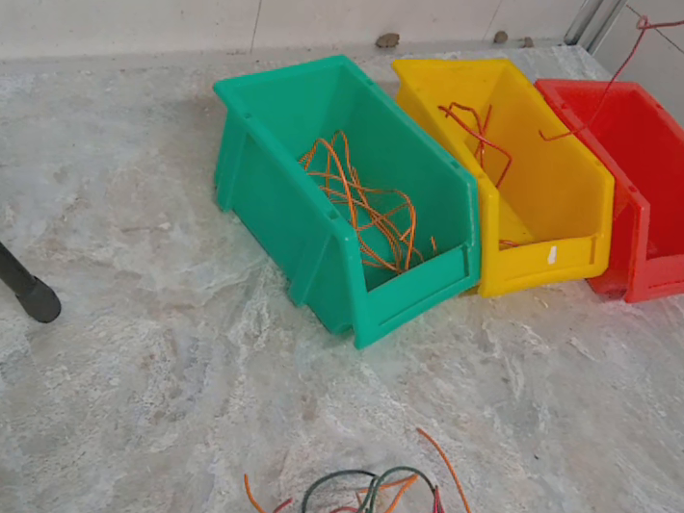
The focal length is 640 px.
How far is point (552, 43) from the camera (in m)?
0.805
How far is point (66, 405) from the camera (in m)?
0.343
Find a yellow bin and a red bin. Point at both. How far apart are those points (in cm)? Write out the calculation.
Yellow bin: pixel (507, 105), depth ≈ 53.2 cm
Red bin: pixel (680, 205), depth ≈ 53.2 cm
Gap across the image ≈ 16.3 cm
Depth gap = 53.2 − 53.2 = 0.0 cm
Distance = √(gap across the image² + depth gap²) = √(16.3² + 0.0²) = 16.3 cm
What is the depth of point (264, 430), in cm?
36.4
